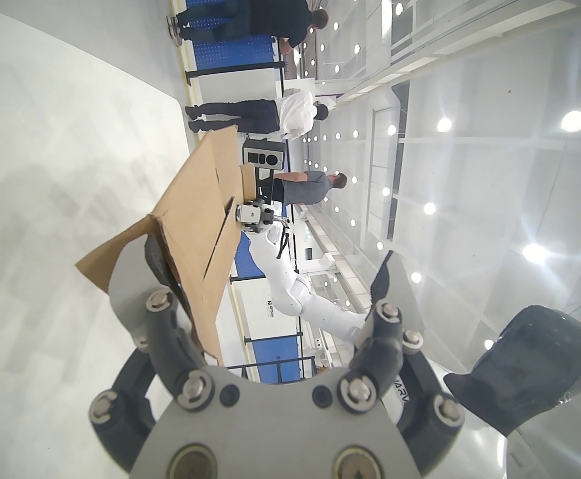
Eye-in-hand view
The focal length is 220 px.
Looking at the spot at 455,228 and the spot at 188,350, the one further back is the spot at 455,228.
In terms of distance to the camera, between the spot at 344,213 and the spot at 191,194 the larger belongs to the spot at 344,213.
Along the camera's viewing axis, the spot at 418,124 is 335cm out.
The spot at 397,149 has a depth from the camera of 396cm.
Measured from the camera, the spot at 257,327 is 391cm away.
